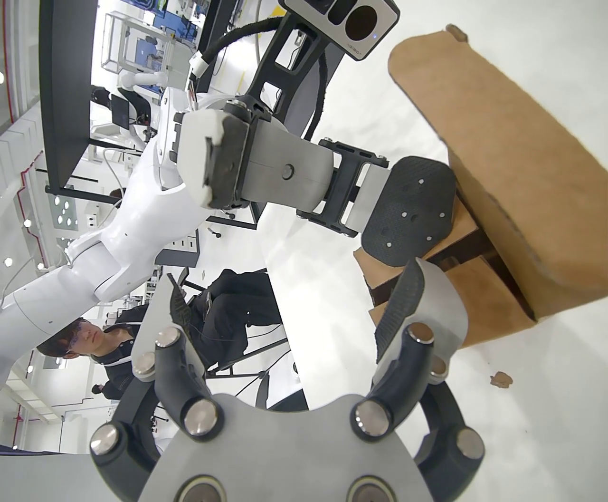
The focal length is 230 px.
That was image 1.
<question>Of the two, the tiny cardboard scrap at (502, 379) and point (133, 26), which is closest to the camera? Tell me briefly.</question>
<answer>Pretty sure it's the tiny cardboard scrap at (502, 379).</answer>
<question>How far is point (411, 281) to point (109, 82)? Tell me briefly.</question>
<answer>That's roughly 513.7 centimeters.</answer>
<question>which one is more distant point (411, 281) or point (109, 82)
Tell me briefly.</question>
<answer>Point (109, 82), by depth.</answer>
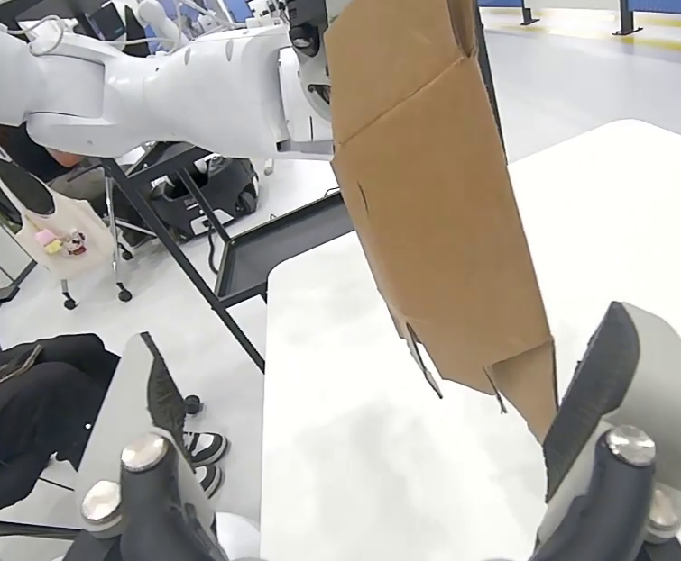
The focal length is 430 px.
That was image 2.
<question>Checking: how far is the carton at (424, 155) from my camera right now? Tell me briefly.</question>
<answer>About 14.3 centimeters.</answer>
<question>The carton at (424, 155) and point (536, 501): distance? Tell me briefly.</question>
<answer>roughly 25.5 centimeters</answer>
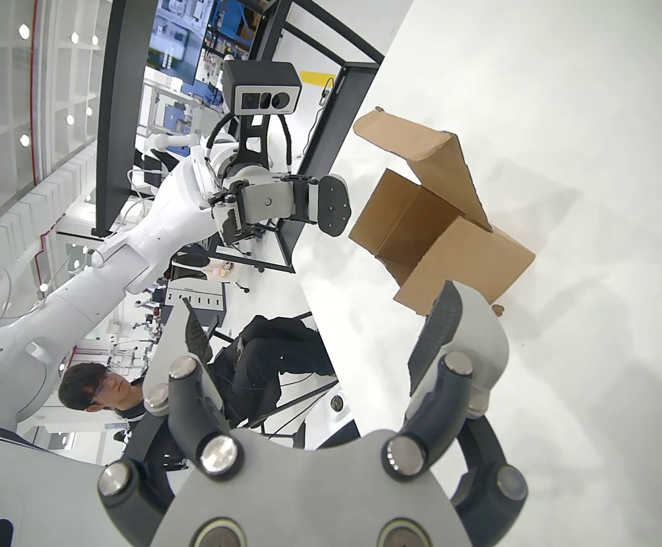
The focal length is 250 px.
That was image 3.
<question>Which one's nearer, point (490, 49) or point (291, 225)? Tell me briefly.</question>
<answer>Point (490, 49) is nearer.</answer>
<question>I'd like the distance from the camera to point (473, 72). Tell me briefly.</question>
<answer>I'd say 27.7 centimeters.</answer>
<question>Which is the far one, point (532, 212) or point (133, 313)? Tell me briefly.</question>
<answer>The more distant is point (133, 313).</answer>
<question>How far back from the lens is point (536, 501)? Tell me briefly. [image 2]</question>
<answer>I'd say 27.7 centimeters.</answer>
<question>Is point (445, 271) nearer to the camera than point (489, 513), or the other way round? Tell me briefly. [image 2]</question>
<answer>Point (445, 271) is closer.</answer>
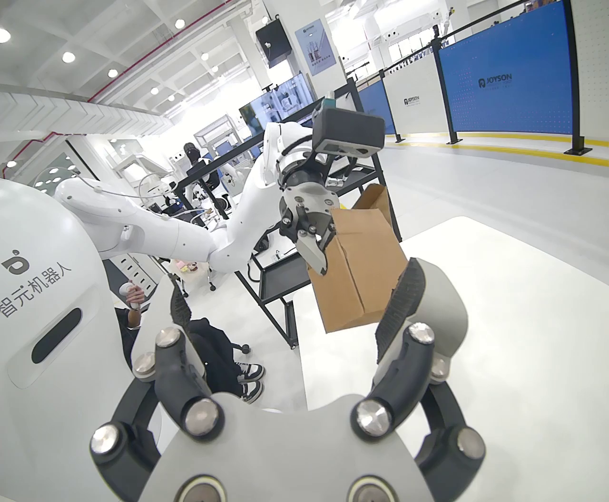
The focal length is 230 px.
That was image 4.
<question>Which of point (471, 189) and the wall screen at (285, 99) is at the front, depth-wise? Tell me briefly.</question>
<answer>Should be point (471, 189).</answer>
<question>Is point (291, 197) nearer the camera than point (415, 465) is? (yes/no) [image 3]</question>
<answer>no</answer>
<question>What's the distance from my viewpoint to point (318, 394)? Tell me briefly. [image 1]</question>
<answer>Roughly 30.4 centimeters from the viewpoint.</answer>
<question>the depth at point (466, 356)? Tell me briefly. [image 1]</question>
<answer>17.5 centimeters, roughly.</answer>
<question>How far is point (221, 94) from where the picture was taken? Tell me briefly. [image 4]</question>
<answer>Roughly 519.2 centimeters from the viewpoint.</answer>
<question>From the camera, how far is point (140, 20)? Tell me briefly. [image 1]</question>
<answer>Close to 306.1 centimeters.</answer>
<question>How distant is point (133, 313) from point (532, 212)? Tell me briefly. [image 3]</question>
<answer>508.4 centimeters or so.</answer>
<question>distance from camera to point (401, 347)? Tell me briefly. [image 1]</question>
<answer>Close to 6.6 centimeters.</answer>
